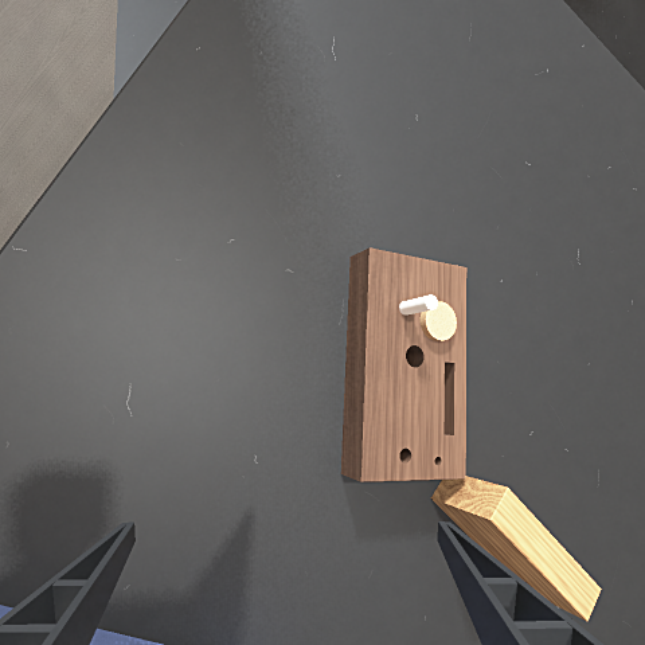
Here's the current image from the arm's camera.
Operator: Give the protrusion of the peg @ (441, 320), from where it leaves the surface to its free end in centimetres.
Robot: 0.7 cm
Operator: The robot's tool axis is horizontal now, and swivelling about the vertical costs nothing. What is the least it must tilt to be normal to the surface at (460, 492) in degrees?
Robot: 0°
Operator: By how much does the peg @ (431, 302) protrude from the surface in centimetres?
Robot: 3.0 cm
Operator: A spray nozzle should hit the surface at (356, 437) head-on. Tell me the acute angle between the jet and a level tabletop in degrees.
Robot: 2°
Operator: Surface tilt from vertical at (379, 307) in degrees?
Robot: 90°
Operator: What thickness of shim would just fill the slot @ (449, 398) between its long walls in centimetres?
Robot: 1.0 cm
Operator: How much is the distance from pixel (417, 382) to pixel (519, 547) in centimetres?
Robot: 13.3 cm
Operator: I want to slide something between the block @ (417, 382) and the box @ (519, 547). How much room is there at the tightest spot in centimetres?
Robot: 0.5 cm
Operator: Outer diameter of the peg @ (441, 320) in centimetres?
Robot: 3.0 cm
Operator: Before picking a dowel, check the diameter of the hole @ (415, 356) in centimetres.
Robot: 1.7 cm
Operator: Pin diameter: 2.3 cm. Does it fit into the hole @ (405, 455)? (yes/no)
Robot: no
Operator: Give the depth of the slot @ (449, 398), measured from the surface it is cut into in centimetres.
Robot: 1.1 cm
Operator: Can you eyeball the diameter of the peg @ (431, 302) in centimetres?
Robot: 1.1 cm
